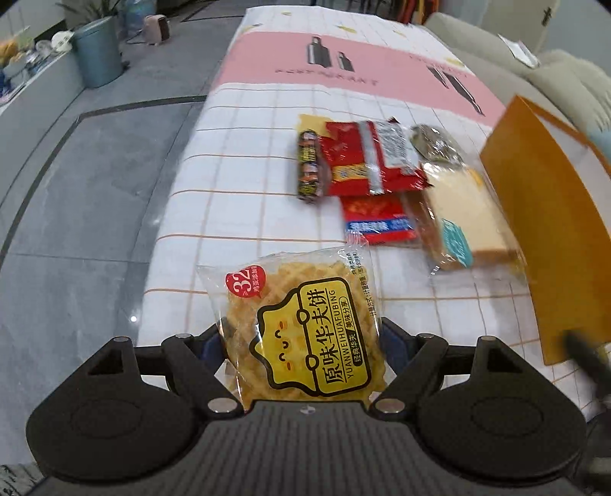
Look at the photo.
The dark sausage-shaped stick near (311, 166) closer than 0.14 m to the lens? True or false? false
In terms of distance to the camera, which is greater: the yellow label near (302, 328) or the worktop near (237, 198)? the worktop
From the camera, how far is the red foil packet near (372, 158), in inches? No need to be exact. about 9 in
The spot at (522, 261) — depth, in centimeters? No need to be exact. about 22 cm
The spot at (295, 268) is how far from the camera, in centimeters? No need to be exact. about 13 cm
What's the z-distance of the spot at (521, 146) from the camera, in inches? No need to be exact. about 9 in
